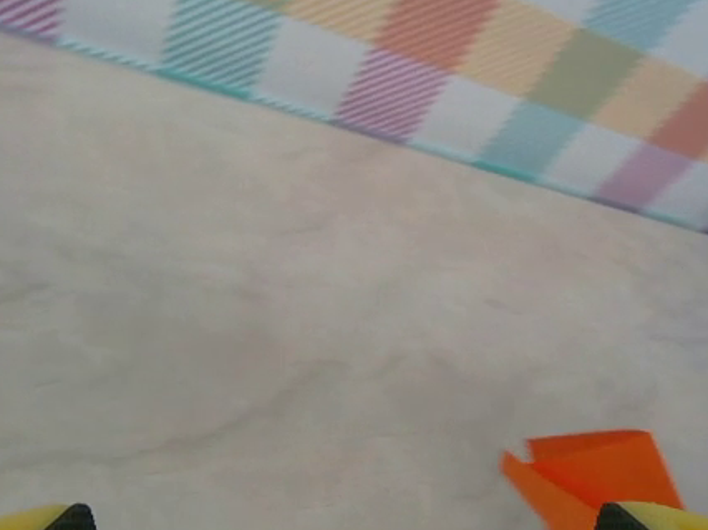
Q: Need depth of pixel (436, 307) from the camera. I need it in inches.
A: 21.6 in.
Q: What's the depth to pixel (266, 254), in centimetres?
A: Depth: 50.0 cm.
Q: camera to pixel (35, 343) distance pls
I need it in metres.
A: I'd estimate 0.379 m.
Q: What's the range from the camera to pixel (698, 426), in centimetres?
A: Roughly 60.8 cm.
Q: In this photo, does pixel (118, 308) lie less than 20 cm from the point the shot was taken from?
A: No
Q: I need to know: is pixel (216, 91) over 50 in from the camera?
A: No
